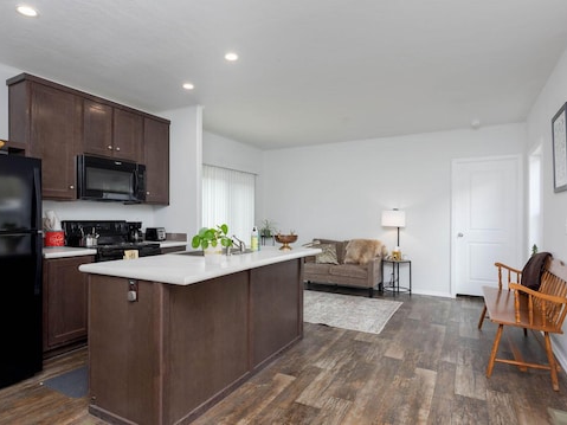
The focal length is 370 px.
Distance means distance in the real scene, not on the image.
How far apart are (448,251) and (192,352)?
4.67 meters

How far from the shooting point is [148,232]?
442 centimetres

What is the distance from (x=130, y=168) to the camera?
13.1 feet

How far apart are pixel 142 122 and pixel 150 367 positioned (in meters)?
3.05

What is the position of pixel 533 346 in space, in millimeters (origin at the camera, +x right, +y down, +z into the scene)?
(2253, 1212, 3485)

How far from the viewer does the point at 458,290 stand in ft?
18.6

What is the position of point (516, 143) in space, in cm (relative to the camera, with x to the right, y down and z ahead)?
(321, -95, 530)

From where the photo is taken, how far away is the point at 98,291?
2.14 m

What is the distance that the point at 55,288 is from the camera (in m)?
2.96

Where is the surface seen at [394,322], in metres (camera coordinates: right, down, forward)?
(1.24, 1.24, 4.23)

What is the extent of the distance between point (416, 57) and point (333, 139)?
3196mm

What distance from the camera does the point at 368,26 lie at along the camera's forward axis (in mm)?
2575

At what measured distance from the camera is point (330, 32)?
2.65 m

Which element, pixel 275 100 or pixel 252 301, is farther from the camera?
pixel 275 100

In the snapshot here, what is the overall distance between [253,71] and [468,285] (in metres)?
4.46

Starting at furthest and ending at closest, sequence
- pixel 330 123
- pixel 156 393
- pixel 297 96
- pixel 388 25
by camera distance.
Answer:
pixel 330 123
pixel 297 96
pixel 388 25
pixel 156 393

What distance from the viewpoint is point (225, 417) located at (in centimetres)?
219

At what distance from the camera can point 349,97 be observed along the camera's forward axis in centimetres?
408

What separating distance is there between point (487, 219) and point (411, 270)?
51.3 inches

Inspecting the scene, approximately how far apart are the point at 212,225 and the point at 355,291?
2.49 meters

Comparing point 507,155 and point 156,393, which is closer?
point 156,393

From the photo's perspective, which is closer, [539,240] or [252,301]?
[252,301]

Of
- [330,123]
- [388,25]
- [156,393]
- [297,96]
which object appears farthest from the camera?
[330,123]
